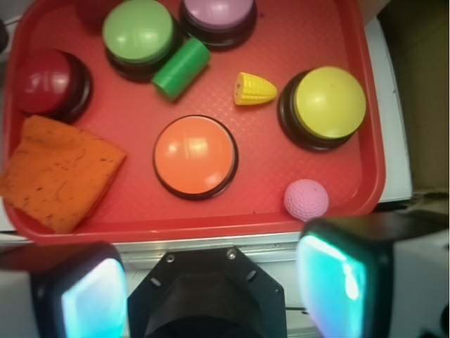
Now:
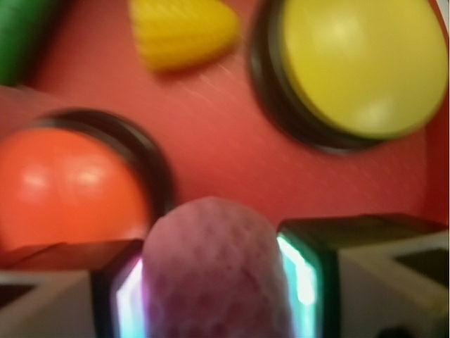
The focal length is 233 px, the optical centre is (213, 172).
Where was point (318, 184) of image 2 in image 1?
[306, 167]
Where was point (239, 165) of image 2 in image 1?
[270, 153]
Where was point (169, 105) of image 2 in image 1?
[241, 122]
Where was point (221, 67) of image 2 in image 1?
[266, 108]
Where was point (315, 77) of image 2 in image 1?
[307, 114]
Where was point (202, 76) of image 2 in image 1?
[257, 111]
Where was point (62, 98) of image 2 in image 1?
[190, 111]
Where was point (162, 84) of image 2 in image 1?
[239, 112]
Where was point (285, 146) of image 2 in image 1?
[292, 147]
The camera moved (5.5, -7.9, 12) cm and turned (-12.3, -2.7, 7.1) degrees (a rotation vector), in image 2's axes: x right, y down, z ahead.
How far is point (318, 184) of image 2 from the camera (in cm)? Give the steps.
Match in image 1: (306, 167)
Lens distortion: small
Corrected for the turn = (306, 167) rotated by (12.3, 2.7, -7.1) degrees = (318, 102)
Disparity in y = 102 − 184 = -82 px
Pixels from centre = 102 − 172 = -70 px
Depth = (focal length × move down − pixels from centre × move ahead) / disparity = (233 × (-7.9) − (-70) × 12) / (-82) = (-1840.7 − (-840)) / (-82) = -1000.7 / (-82) = 12.2 cm
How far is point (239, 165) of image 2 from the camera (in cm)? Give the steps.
Match in image 1: (270, 153)
Lens distortion: small
Corrected for the turn = (270, 153) rotated by (12.3, 2.7, -7.1) degrees = (279, 92)
Disparity in y = 92 − 165 = -73 px
Pixels from centre = 92 − 172 = -80 px
Depth = (focal length × move down − pixels from centre × move ahead) / disparity = (233 × (-7.9) − (-80) × 12) / (-73) = (-1840.7 − (-960)) / (-73) = -880.7 / (-73) = 12.1 cm
